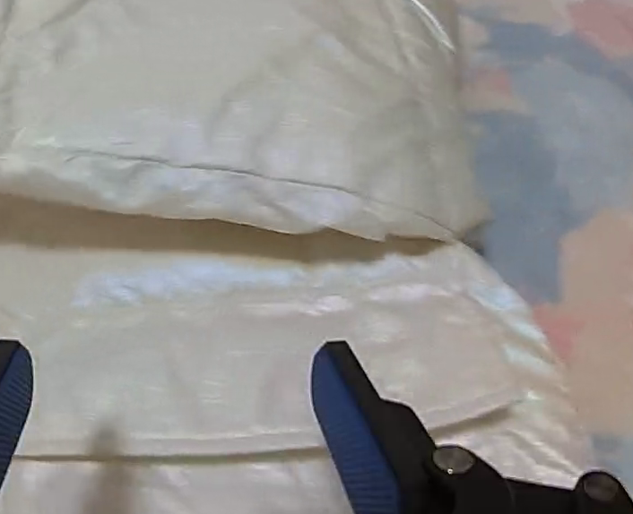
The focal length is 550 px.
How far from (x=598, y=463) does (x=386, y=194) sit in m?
0.137

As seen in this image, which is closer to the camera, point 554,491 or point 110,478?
point 554,491

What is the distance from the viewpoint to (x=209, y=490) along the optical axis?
0.511 feet

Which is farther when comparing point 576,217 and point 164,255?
point 576,217

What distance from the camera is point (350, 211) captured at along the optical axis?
20.0 cm

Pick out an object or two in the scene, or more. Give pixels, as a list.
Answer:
- white garment (134, 92)

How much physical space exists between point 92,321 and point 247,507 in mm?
90

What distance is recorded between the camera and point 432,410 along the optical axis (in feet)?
0.555

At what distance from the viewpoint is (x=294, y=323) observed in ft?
0.622

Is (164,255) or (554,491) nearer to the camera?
(554,491)

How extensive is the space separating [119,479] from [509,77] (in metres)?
0.302

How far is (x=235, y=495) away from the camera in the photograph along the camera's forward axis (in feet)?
0.508

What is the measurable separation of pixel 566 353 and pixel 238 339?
0.452ft

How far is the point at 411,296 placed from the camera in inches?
7.68

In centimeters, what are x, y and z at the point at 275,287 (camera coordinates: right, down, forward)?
(-1.5, 1.1, 20.0)

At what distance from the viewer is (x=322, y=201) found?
0.657ft

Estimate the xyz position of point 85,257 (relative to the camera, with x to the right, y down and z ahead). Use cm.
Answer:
(-9.2, 0.1, 20.8)

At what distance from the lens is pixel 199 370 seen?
7.03 inches
